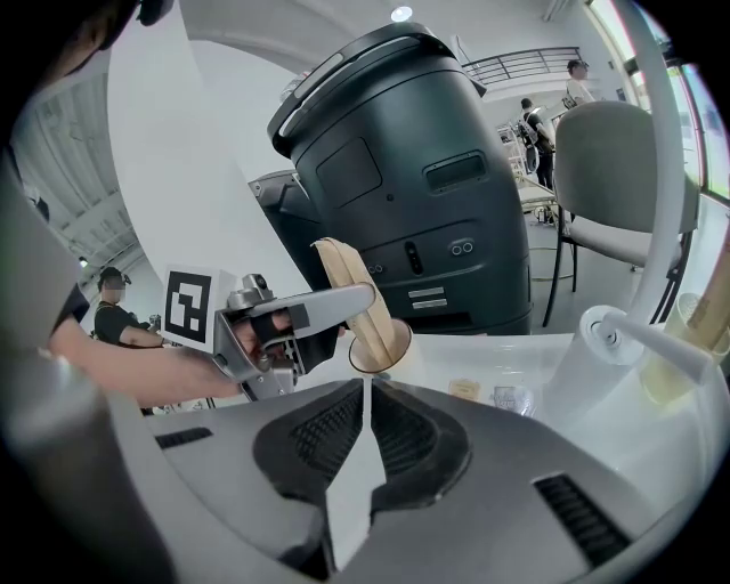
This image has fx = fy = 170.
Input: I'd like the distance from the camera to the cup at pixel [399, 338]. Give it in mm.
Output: 184 millimetres.
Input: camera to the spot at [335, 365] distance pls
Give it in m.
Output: 0.305 metres.
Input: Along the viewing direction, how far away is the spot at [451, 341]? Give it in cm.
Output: 22.7 centimetres.
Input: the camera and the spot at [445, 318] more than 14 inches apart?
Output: Yes.
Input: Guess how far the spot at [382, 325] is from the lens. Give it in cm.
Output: 17.7 centimetres.
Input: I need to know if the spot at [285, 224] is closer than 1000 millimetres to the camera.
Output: Yes.
